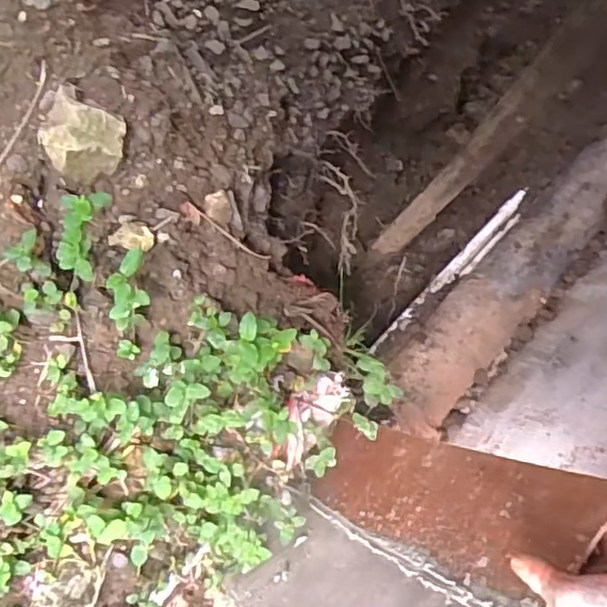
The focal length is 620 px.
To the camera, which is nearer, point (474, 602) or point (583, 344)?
point (474, 602)

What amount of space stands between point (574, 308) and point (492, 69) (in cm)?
74.6

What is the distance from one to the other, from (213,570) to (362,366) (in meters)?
0.471

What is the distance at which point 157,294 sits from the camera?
927 mm

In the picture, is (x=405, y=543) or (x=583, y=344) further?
(x=583, y=344)

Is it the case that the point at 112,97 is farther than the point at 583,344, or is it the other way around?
the point at 583,344

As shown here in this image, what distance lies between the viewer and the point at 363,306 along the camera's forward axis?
66.83 inches

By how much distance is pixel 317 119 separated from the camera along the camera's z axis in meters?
1.320

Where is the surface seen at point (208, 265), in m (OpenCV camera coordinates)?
(-0.151, -0.060, 0.974)

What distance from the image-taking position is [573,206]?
1525mm

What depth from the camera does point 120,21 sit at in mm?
1053

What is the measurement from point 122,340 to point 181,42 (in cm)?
62.2

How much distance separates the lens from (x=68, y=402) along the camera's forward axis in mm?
855

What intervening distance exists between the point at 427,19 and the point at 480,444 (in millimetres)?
970

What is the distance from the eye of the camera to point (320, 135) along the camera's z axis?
4.373ft

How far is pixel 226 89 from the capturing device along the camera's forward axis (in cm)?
114.5

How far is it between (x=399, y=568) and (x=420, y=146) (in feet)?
4.484

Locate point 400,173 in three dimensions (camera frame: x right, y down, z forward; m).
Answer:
(0.270, -0.362, 1.709)

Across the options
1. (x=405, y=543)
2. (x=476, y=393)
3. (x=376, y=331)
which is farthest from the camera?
(x=376, y=331)

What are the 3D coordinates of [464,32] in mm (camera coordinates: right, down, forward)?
(447, -751, 1706)

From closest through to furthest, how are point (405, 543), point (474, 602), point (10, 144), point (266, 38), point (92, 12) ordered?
point (474, 602) < point (405, 543) < point (10, 144) < point (92, 12) < point (266, 38)

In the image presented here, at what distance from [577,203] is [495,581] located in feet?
3.767

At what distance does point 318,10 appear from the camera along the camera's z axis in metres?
1.301
